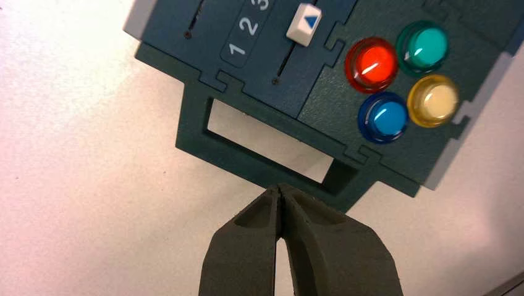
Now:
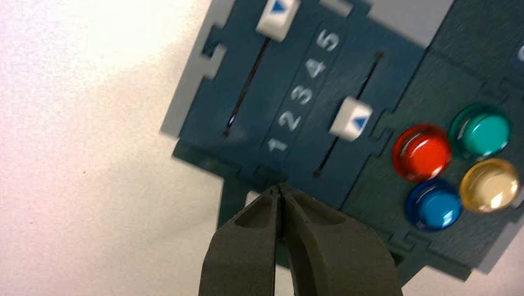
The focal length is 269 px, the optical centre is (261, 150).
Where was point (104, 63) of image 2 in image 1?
[22, 71]
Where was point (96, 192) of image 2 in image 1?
[30, 198]
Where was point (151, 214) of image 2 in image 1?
[88, 214]
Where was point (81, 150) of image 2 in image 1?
[10, 158]
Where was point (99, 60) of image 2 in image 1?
[17, 69]
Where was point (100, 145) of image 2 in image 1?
[29, 152]
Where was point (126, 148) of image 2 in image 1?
[56, 152]
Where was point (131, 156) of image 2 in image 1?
[62, 160]
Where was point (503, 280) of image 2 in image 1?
[438, 244]
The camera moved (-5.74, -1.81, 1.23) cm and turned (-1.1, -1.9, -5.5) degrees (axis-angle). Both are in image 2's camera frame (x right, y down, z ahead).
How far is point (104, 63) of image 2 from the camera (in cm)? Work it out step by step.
Same point in image 1: (22, 71)
Lens distortion: small
With the camera's turn undone = (22, 71) rotated by (1.1, 1.9, 5.5) degrees = (45, 46)
Shift in x = 45 - 104 = -59 px
Pixels from centre = 45 - 261 = -216 px
Depth = (focal length × move right - pixels from centre × move ahead) / shift = (269 × (-5.74) - (-216) × 1.23) / (-59) = (-1544.06 - (-265.68)) / (-59) = -1278.38 / (-59) = 21.7 cm
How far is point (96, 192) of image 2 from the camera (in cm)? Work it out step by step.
Same point in image 1: (30, 198)
Lens distortion: small
With the camera's turn undone = (30, 198) rotated by (1.1, 1.9, 5.5) degrees = (42, 170)
Shift in x = 42 - 96 = -54 px
Pixels from centre = 42 - 261 = -219 px
Depth = (focal length × move right - pixels from centre × move ahead) / shift = (269 × (-5.74) - (-219) × 1.23) / (-54) = (-1544.06 - (-269.37)) / (-54) = -1274.69 / (-54) = 23.6 cm
